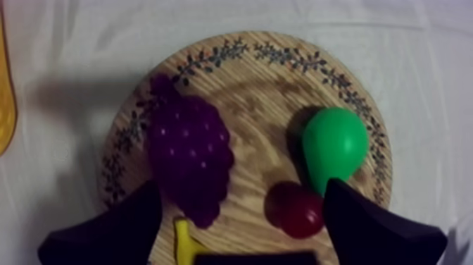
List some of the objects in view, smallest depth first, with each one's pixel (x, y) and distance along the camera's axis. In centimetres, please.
- yellow plastic object: [8, 108], 19.1 cm
- purple toy grapes: [191, 156], 20.6 cm
- green toy pear: [335, 144], 22.9 cm
- yellow plastic object: [187, 247], 23.6 cm
- red toy cherry: [300, 217], 23.8 cm
- round wooden plate: [264, 86], 27.1 cm

